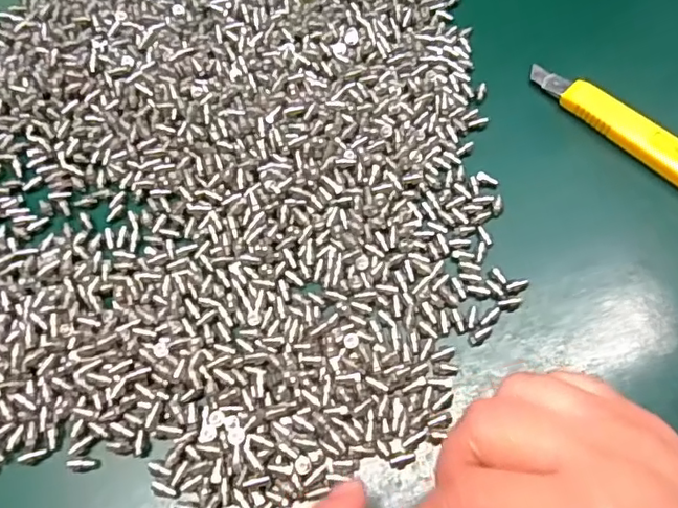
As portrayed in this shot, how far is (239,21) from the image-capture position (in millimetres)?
313

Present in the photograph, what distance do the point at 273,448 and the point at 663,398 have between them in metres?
0.154

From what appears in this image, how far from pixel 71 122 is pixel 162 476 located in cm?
17.3

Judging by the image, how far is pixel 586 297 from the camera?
258 mm

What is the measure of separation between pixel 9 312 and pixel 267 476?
13.1 cm

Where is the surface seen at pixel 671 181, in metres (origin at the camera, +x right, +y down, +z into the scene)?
(0.152, -0.033, 0.268)

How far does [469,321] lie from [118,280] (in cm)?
15.2

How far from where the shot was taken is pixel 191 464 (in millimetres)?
244

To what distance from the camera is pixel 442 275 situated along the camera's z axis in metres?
0.265

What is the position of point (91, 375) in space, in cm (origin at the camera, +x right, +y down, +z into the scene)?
(-9.7, 4.8, 25.8)

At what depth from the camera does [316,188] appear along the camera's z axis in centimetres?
28.2

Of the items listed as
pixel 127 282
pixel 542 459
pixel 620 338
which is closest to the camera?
pixel 542 459

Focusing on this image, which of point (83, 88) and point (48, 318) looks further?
point (83, 88)

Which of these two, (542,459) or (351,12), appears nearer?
(542,459)

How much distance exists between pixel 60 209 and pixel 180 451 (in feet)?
0.422

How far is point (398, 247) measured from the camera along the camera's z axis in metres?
0.270

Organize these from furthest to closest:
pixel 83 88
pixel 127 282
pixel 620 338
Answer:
pixel 83 88, pixel 127 282, pixel 620 338

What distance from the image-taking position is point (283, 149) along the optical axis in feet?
0.940

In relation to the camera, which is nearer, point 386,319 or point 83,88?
point 386,319

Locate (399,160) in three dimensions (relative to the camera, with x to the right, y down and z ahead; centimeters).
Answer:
(2.9, -4.4, 28.4)

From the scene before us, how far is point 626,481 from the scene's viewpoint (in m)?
0.180

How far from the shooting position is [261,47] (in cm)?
30.4

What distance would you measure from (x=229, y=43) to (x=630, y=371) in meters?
0.240
